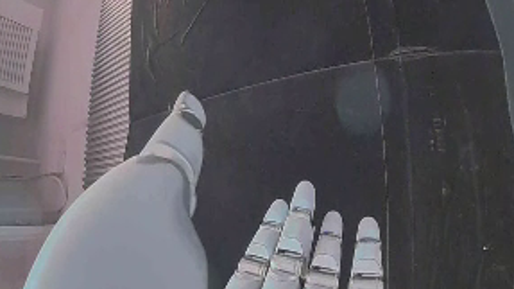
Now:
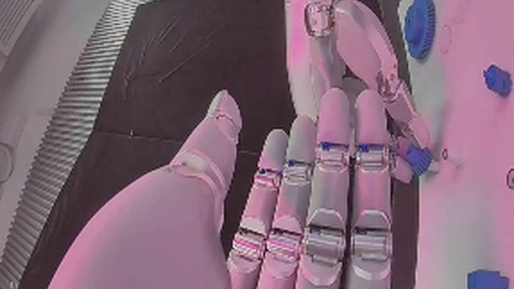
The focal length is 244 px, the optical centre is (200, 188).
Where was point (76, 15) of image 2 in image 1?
[77, 19]
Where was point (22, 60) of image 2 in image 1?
[42, 89]
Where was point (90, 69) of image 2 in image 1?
[108, 63]
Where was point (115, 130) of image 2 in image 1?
[153, 109]
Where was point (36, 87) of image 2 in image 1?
[64, 106]
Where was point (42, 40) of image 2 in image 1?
[53, 60]
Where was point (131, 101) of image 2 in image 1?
[160, 73]
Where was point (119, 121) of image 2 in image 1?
[154, 98]
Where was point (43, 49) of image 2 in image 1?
[58, 67]
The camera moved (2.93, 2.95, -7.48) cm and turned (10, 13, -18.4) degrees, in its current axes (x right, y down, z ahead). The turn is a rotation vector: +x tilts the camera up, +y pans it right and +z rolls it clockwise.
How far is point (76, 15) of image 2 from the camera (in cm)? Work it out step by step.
Match in image 1: (77, 19)
Lens distortion: too large to triangulate
Depth by eye ≈ 174.7 cm
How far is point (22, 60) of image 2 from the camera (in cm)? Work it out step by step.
Match in image 1: (42, 89)
Lens distortion: too large to triangulate
Depth by eye ≈ 158.3 cm
